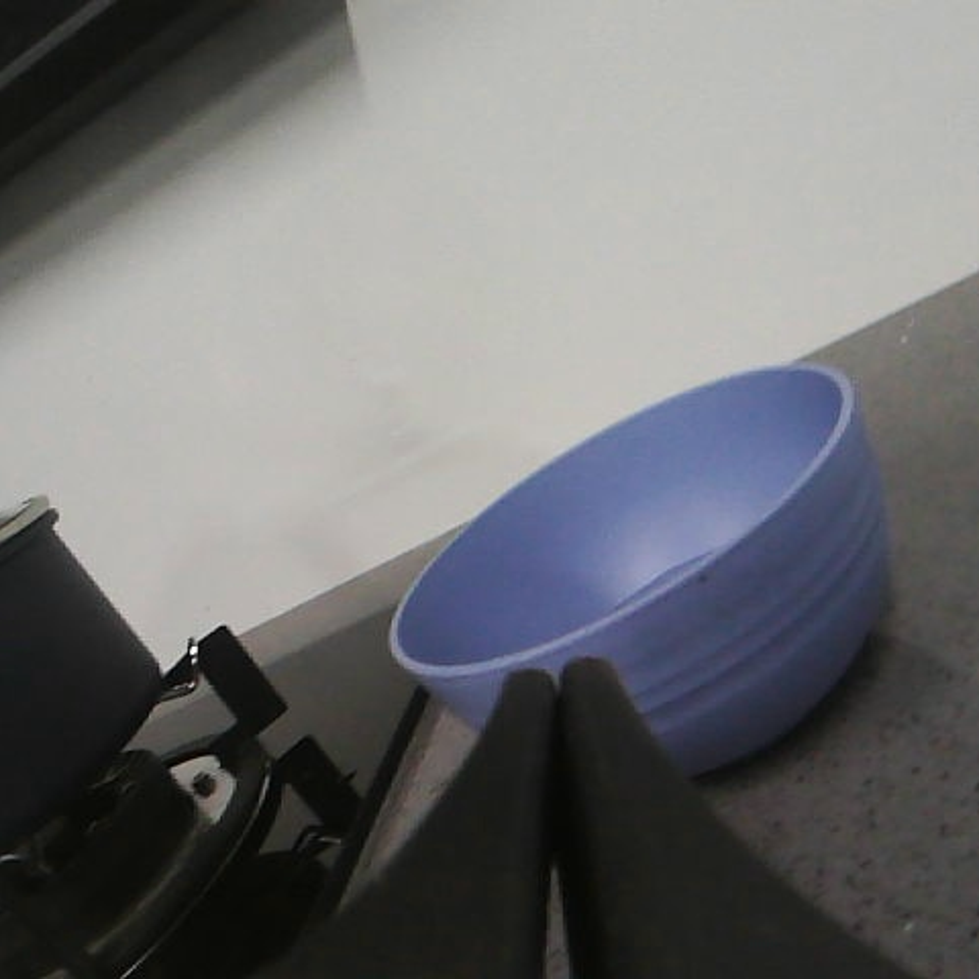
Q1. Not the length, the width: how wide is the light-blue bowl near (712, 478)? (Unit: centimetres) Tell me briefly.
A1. Around 12.0 cm, I'd say.

